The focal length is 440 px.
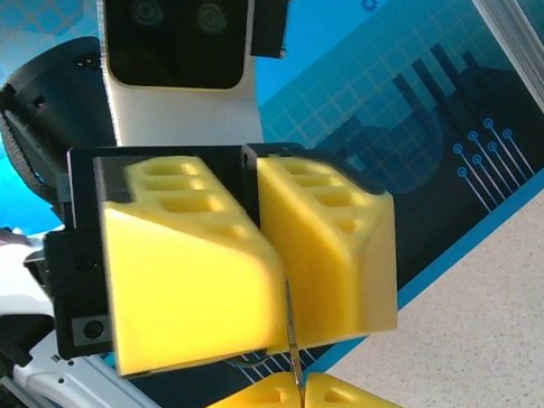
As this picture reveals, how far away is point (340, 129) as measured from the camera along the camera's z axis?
769 millimetres

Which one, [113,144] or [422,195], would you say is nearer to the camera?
[113,144]

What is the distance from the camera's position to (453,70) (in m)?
0.776

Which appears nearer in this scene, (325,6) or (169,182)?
(169,182)

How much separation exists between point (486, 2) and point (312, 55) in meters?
0.314

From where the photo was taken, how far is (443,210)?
0.793m

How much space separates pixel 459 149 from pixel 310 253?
0.778 meters

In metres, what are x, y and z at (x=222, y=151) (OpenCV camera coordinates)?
(-0.016, -0.016, 0.144)

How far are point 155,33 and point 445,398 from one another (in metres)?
0.495

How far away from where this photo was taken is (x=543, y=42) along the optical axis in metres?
0.750

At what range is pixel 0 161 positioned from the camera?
0.714 metres

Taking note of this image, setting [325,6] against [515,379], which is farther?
[325,6]

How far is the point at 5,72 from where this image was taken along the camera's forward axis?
2.299 ft

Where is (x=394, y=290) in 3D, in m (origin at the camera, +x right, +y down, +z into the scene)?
(0.026, 0.019, 0.092)

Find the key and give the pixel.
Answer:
(292,342)

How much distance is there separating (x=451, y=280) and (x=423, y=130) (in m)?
0.273

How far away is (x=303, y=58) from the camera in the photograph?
0.757m

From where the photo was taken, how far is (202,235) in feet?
0.245
